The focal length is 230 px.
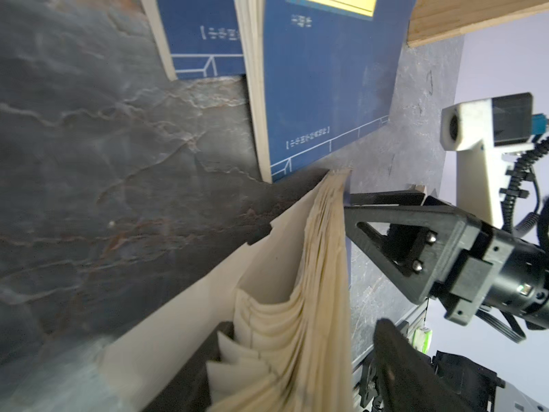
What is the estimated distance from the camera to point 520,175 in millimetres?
146

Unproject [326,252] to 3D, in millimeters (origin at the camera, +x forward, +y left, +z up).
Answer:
(117, -27, -22)

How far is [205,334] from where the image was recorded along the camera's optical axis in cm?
10.7

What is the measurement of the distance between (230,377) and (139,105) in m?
0.10

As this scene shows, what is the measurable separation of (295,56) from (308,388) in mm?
142

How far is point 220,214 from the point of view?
0.450ft

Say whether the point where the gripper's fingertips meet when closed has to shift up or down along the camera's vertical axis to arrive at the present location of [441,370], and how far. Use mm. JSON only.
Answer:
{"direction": "down", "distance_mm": 182}

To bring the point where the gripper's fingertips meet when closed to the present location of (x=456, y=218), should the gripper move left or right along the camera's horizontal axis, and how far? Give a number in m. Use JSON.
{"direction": "right", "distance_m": 0.102}

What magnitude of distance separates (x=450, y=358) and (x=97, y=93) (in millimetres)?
483

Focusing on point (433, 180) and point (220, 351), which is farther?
point (433, 180)

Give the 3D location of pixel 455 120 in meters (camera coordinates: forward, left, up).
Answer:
(0.152, -0.131, 0.058)

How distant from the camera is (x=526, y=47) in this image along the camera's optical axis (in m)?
0.46

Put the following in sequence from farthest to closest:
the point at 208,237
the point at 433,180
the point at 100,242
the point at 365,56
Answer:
the point at 433,180, the point at 365,56, the point at 208,237, the point at 100,242

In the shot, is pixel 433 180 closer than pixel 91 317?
No

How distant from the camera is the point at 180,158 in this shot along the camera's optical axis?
0.12m

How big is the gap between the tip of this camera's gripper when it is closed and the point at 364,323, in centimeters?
26.3

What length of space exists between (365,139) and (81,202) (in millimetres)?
235

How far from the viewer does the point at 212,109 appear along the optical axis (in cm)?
12.5

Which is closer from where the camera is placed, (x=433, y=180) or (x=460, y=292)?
(x=460, y=292)

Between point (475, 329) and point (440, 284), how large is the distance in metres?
0.62

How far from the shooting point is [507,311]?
158 millimetres

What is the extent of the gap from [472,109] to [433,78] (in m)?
0.32

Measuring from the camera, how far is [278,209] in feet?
0.55

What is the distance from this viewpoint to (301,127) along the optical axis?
15.0 centimetres

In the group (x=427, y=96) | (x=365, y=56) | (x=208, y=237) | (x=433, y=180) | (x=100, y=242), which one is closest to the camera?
(x=100, y=242)

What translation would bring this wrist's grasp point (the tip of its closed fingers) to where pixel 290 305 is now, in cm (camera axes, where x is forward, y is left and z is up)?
(0.5, 0.3, 1.0)

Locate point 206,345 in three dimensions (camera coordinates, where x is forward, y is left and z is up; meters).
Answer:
(0.080, 0.022, -0.043)
